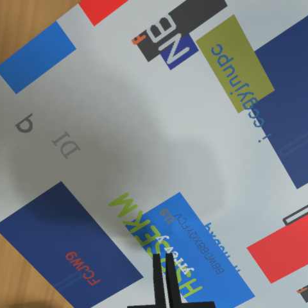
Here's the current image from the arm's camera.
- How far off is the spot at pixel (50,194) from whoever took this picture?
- 149 mm.
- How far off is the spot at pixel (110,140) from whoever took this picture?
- 142 mm.
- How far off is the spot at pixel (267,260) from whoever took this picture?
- 168 mm.
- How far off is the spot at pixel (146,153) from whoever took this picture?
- 145 mm.
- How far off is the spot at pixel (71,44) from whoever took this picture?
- 127 mm.
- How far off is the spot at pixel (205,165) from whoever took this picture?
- 148 mm.
